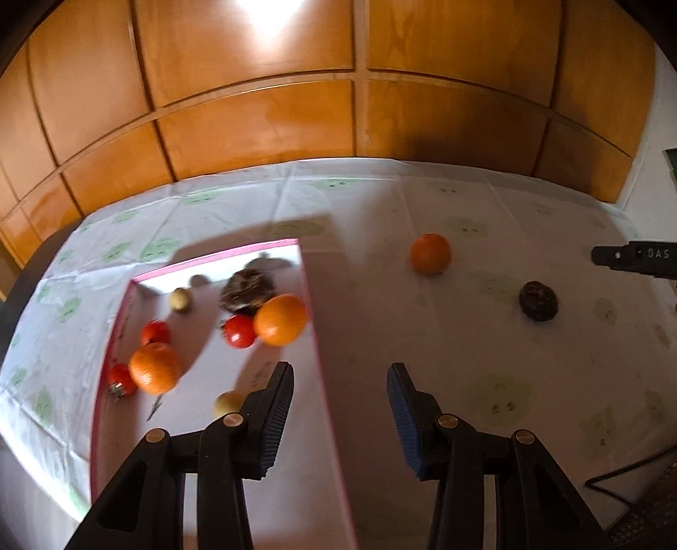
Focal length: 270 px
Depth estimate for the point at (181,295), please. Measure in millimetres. Around 210 millimetres.
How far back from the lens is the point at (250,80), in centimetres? The camera is 34.1 centimetres from the point at (250,80).
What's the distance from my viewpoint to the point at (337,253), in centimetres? Around 26.8 centimetres.
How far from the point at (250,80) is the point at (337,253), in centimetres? 34.4 centimetres
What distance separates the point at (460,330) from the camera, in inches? About 8.0 inches from the camera.
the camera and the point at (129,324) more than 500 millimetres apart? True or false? false
